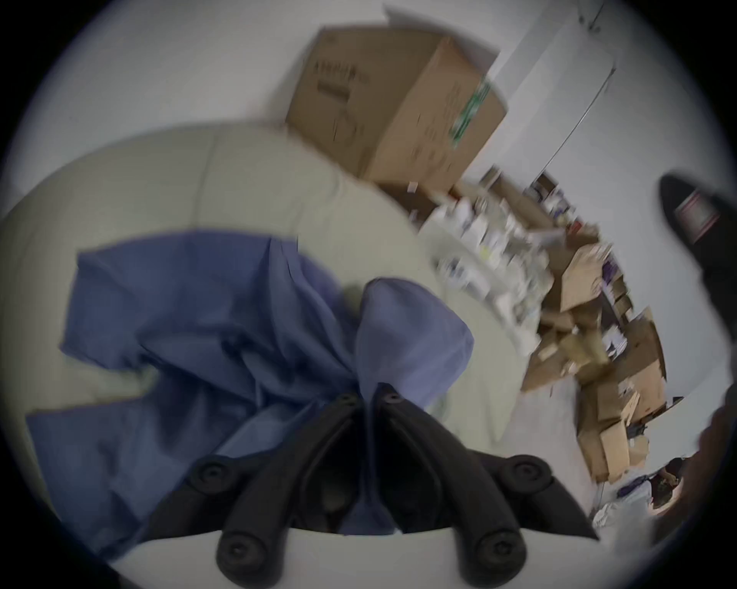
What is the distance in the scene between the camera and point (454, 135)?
0.565 metres

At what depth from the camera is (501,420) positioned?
24.6 cm

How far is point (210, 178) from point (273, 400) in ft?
1.318

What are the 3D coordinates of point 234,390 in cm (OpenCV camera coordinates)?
(-11.4, 8.1, 15.2)

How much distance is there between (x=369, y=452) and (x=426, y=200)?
68.6 cm

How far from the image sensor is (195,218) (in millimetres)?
238

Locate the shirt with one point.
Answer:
(206, 342)

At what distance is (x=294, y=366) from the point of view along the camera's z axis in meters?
0.178

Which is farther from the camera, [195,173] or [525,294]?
[525,294]

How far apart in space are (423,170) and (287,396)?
0.747m

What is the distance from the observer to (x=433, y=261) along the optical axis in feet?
1.365

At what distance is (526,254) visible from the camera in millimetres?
549

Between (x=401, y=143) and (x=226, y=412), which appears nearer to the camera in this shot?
(x=226, y=412)

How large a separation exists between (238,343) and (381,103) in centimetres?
56.4

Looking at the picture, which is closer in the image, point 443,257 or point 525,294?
point 443,257

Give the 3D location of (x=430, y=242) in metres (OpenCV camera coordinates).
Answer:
(0.135, -0.116, 0.455)

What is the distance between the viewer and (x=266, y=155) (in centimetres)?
42.7

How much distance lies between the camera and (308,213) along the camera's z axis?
34.4cm
